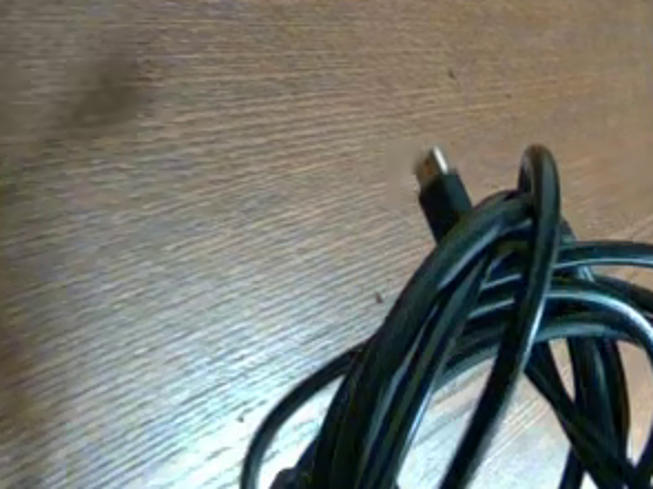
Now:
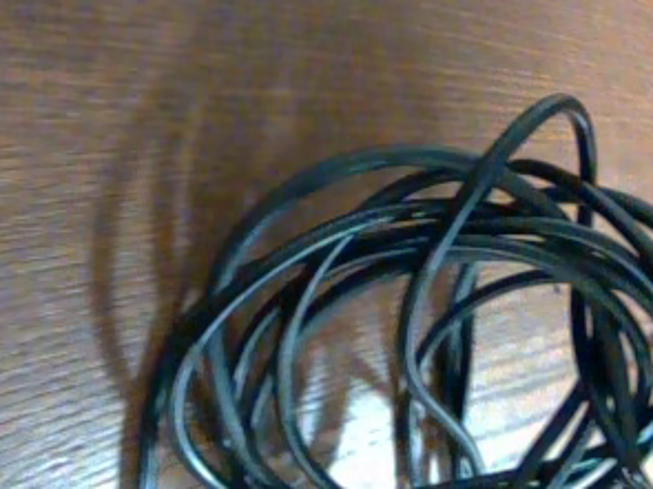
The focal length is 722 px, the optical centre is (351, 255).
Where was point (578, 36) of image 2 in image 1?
[339, 47]
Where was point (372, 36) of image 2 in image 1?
[75, 104]
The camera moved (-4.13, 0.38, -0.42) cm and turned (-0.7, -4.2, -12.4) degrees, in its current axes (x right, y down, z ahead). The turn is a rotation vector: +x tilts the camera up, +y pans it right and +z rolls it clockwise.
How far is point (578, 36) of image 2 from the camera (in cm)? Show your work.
Same point in image 1: (339, 47)
Lens distortion: small
Corrected for the turn = (339, 47) rotated by (0.7, 4.2, 12.4) degrees = (438, 45)
Shift in x = 438 - 578 = -140 px
Pixels from centre = 438 - 351 = 87 px
Depth = (focal length * move right - pixels from centre * move ahead) / shift = (722 * (-4.13) - 87 * (-0.42)) / (-140) = (-2981.86 - (-36.54)) / (-140) = -2945.32 / (-140) = 21.0 cm
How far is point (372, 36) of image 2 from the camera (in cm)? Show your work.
Same point in image 1: (75, 104)
Lens distortion: small
Corrected for the turn = (75, 104) rotated by (0.7, 4.2, 12.4) degrees = (172, 49)
Shift in x = 172 - 372 = -200 px
Pixels from centre = 172 - 351 = -179 px
Depth = (focal length * move right - pixels from centre * move ahead) / shift = (722 * (-4.13) - (-179) * (-0.42)) / (-200) = (-2981.86 - 75.18) / (-200) = -3057.04 / (-200) = 15.3 cm
